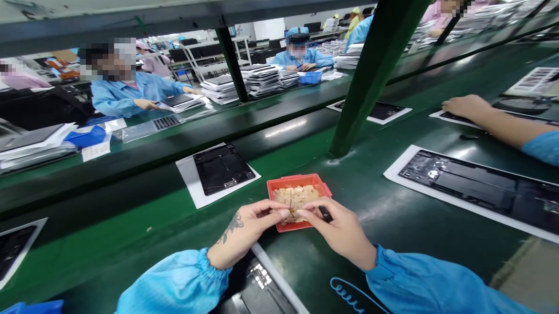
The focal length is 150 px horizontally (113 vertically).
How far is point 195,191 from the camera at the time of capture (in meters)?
0.427

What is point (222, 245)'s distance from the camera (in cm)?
20.2

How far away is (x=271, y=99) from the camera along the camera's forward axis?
3.226 feet

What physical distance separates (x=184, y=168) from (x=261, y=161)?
10.88 inches

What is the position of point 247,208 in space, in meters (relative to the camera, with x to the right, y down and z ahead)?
(-0.052, 0.110, 0.241)

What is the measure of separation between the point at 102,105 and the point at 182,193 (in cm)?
97.9

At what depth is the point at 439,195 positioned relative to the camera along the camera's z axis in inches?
14.74

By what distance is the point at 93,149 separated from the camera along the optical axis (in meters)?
0.647

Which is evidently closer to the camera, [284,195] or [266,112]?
[284,195]

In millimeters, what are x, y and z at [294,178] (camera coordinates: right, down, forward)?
(35, 70, 368)

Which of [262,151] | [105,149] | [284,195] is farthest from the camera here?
[105,149]

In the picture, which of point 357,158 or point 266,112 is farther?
point 266,112

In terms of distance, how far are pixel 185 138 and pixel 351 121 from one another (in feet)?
2.314

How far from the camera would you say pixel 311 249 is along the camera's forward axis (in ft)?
1.021

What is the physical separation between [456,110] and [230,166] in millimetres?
851

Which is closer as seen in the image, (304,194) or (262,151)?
(304,194)

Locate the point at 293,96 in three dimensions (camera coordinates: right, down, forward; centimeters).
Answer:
(9.6, -55.3, 104.3)

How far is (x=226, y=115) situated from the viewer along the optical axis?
0.839m

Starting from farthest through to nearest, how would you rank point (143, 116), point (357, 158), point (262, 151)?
point (143, 116) → point (262, 151) → point (357, 158)

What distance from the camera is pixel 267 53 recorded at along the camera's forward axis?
9.141 ft

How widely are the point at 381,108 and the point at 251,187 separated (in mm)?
730

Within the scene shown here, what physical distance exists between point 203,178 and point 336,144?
42.3 centimetres

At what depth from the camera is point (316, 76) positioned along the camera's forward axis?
3.346 feet
